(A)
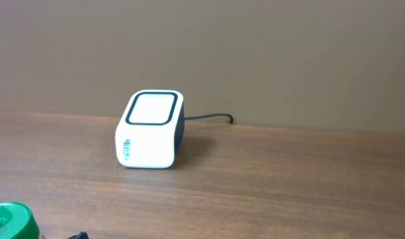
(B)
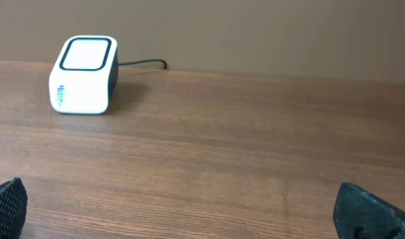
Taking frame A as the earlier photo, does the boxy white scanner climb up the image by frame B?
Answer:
Yes.
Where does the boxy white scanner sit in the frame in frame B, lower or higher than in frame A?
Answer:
Higher.
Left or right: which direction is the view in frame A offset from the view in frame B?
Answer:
Left.
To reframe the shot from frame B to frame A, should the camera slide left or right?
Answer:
Left.
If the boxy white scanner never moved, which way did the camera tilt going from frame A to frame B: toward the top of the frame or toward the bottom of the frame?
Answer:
Toward the bottom of the frame.
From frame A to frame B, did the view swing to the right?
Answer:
Yes.
